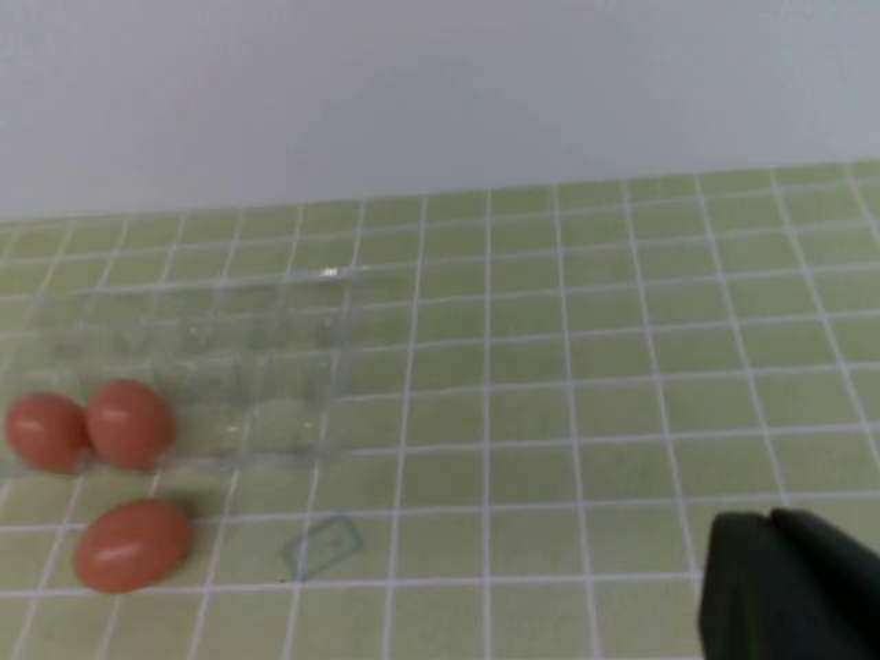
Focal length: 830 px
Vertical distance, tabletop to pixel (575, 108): 2.3 in
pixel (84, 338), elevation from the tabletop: 0.0 in
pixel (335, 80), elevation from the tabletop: 3.8 in
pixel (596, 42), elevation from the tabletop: 4.1 in
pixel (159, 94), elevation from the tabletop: 3.8 in
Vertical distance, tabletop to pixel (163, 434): 1.0 in
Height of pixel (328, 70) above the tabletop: 4.1 in
